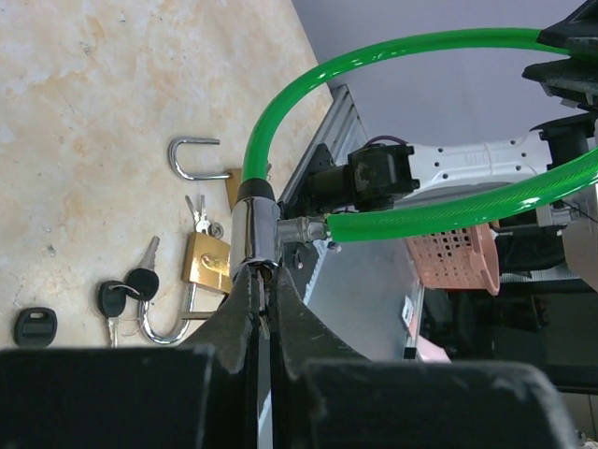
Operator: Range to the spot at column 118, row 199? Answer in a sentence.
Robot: In this image, the depth of the spot at column 118, row 199 is roughly 33.0 cm.
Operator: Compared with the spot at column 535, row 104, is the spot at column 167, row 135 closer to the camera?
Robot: yes
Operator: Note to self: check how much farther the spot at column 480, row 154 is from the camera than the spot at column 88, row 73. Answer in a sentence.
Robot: Compared with the spot at column 88, row 73, the spot at column 480, row 154 is farther from the lens by 23.4 cm.
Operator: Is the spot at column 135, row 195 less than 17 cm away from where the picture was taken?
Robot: no
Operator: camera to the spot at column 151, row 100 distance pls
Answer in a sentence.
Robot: The spot at column 151, row 100 sits 37.9 cm from the camera.
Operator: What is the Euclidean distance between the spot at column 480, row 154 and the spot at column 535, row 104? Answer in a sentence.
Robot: Between the spot at column 480, row 154 and the spot at column 535, row 104, the distance is 29.3 cm.
